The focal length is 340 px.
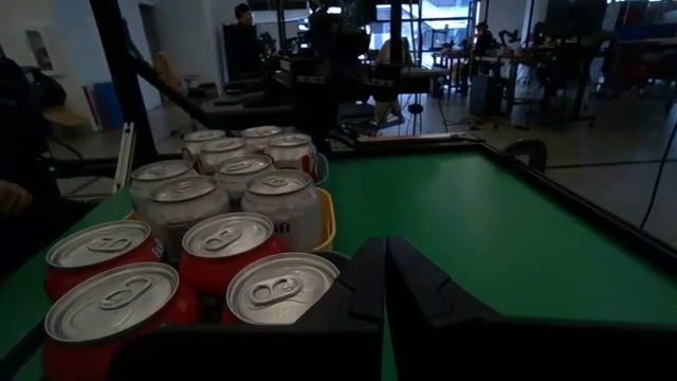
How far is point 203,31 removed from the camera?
12.551ft

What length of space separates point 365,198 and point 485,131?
3.428 metres

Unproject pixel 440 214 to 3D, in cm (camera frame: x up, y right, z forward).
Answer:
(-3.1, 14.8, 49.9)

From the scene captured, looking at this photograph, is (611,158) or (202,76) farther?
(202,76)

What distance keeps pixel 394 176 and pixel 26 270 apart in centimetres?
55.3

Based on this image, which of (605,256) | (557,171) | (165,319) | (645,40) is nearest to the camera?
(165,319)

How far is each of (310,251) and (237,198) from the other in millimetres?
86

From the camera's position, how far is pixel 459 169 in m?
0.664

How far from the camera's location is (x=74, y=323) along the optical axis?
14.9 centimetres

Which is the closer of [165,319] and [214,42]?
[165,319]

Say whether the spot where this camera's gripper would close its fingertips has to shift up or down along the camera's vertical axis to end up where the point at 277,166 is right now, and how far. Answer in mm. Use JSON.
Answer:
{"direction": "up", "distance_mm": 48}

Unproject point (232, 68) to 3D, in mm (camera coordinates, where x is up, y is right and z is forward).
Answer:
(1430, -1222, 3926)

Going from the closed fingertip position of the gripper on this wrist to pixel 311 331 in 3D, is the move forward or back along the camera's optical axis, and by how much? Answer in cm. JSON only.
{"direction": "back", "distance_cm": 7.4}

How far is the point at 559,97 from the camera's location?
3.764 metres

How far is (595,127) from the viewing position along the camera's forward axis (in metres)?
3.586

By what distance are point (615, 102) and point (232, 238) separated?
17.778ft

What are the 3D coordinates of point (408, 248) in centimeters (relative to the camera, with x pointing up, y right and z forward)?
(-1.5, 1.9, 9.4)

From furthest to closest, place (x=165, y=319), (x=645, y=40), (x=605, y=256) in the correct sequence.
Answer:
(x=645, y=40)
(x=605, y=256)
(x=165, y=319)

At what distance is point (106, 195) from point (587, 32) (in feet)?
14.852

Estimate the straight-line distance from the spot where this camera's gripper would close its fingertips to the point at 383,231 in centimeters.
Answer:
35.7

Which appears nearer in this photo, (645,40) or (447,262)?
(447,262)

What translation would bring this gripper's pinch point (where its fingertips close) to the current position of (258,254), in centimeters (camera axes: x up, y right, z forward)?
(-1.6, -5.6, 8.5)

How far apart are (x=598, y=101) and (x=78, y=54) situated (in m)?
5.882

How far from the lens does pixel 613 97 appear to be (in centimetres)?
390.1

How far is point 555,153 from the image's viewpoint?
301.2 centimetres

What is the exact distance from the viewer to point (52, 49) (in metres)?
3.385

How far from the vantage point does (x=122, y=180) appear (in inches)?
24.49
